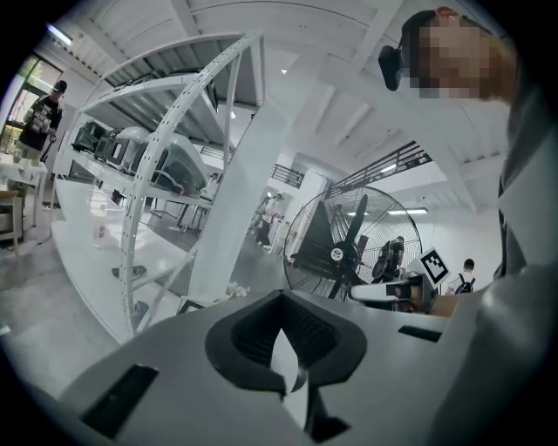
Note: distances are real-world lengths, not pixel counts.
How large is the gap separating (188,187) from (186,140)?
0.214 metres

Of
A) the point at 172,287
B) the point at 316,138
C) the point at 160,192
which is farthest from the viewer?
the point at 316,138

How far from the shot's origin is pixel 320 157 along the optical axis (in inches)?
207.00

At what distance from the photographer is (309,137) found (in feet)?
16.597

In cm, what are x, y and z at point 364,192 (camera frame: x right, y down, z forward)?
(46.3, -16.9, 62.6)

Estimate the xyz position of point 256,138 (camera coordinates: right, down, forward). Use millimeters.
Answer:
(-136, -522, 723)

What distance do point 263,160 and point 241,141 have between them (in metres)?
0.190

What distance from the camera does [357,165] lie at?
16.605 ft

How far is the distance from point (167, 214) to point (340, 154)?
254.92 inches

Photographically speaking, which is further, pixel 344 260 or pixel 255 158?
pixel 255 158

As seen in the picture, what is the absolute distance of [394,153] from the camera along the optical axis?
101.66 inches

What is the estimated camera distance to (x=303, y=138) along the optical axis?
16.881 ft

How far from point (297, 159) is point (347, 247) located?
18.413 feet

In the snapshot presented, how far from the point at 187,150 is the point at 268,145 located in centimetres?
46.0

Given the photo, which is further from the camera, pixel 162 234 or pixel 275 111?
pixel 162 234

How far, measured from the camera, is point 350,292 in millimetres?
201

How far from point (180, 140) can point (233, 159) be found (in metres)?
0.333

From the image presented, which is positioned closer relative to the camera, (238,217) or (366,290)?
(366,290)

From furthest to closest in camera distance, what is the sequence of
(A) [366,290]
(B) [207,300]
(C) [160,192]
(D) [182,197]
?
(D) [182,197]
(B) [207,300]
(C) [160,192]
(A) [366,290]

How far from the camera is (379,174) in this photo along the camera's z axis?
3.033m

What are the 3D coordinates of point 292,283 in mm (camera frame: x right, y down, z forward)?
(91, 402, 830)

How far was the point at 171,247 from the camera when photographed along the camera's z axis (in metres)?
0.810

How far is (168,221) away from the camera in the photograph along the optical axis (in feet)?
7.261
